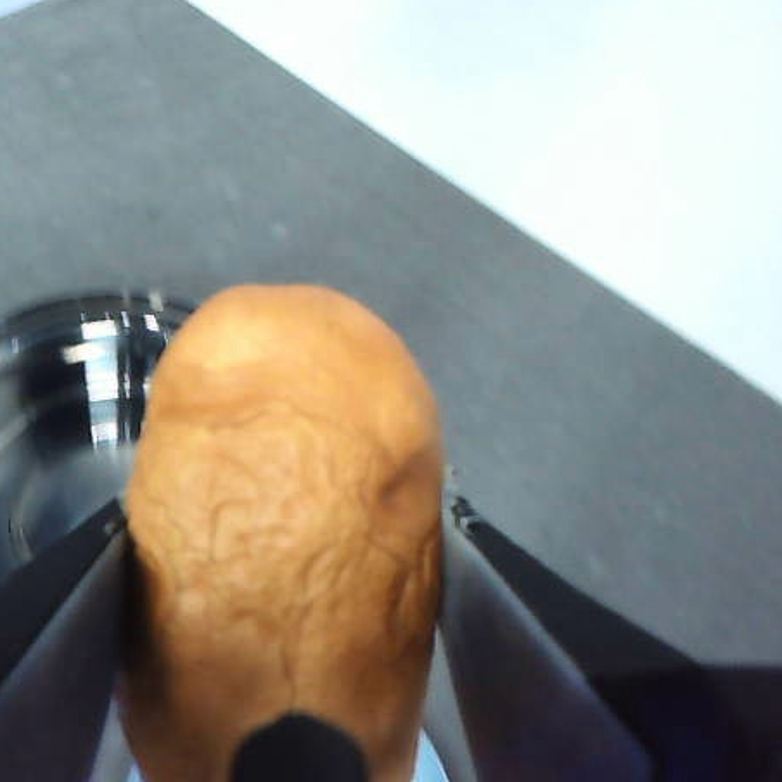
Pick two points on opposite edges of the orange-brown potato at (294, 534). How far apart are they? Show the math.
Physical span ≈ 4.7 cm
Opposite edges: (127, 530), (444, 538)
Span in pixels = √((444 − 127)² + (538 − 530)²) = 317 px
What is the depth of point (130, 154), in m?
0.787
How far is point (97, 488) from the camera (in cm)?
55.9
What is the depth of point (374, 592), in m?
0.103
